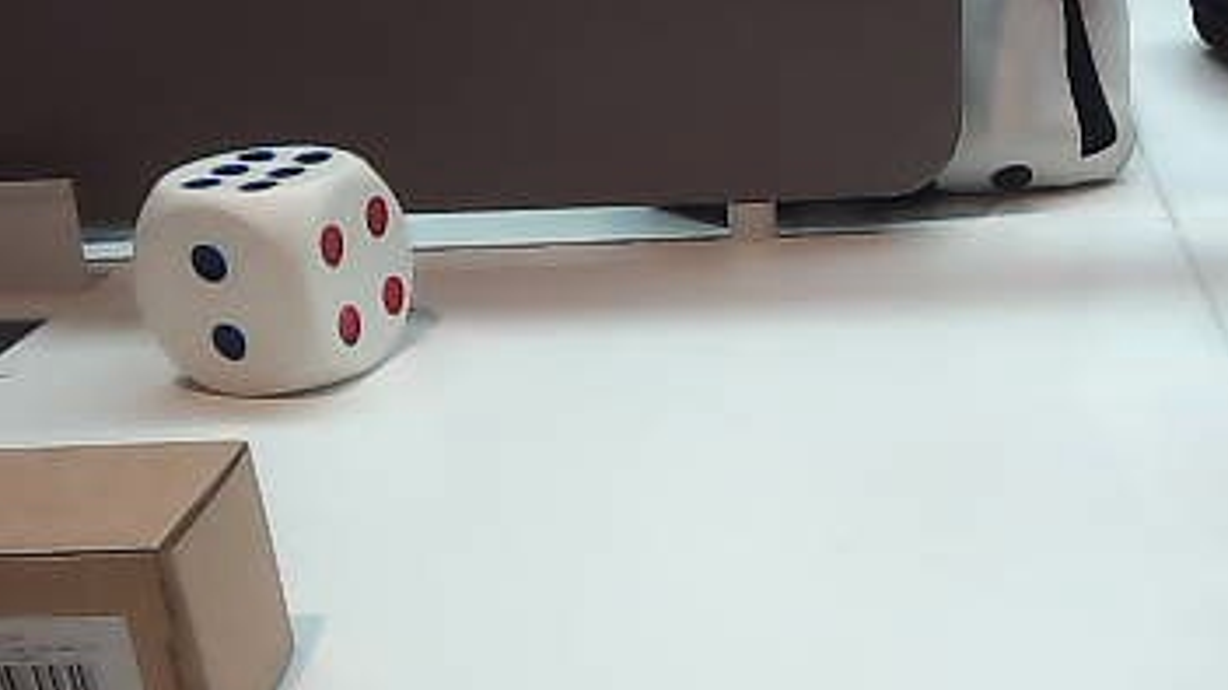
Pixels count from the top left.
Q: Is the large die at (x=271, y=250) or is the box at (x=61, y=618) the farther one from the camera?
A: large die
Q: What does the large die at (x=271, y=250) measure across? Give it in metres. No need to be exact.
A: 0.11
